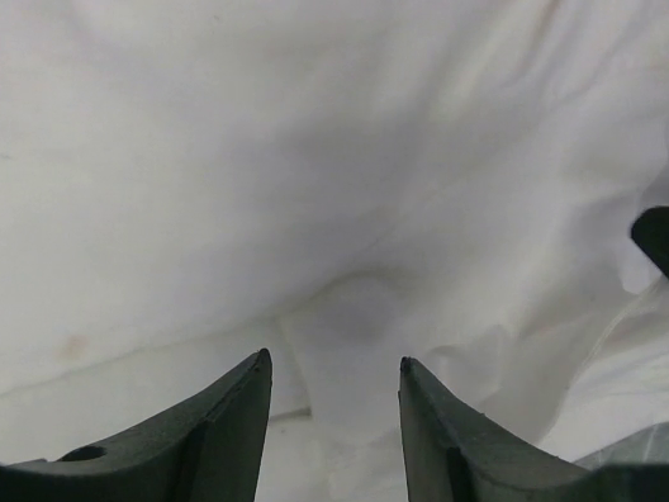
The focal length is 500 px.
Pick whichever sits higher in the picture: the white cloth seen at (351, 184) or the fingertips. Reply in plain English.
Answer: In the picture, the white cloth seen at (351, 184) appears higher than the fingertips.
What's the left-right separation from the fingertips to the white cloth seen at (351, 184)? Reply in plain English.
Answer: With respect to the gripper tips, the lateral displacement of the white cloth is 4 millimetres to the right.
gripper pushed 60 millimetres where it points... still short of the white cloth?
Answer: yes
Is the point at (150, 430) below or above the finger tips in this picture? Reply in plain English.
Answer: In the picture, the point at (150, 430) is below the finger tips.
